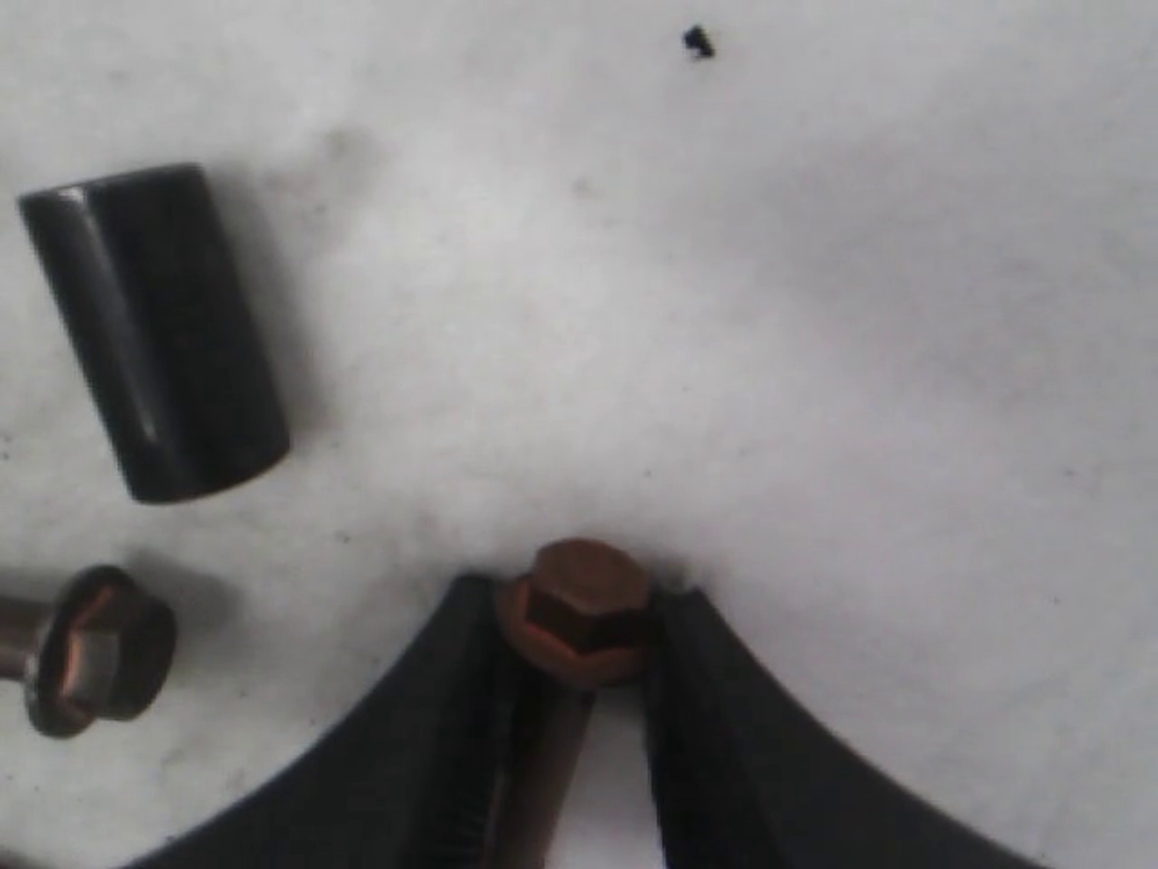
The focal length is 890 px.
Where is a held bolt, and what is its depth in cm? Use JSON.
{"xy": [576, 618], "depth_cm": 10.1}
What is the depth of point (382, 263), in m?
0.104
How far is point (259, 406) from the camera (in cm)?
10.4
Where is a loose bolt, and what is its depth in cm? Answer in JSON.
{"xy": [82, 649], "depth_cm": 10.9}
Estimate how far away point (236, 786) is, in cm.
13.0
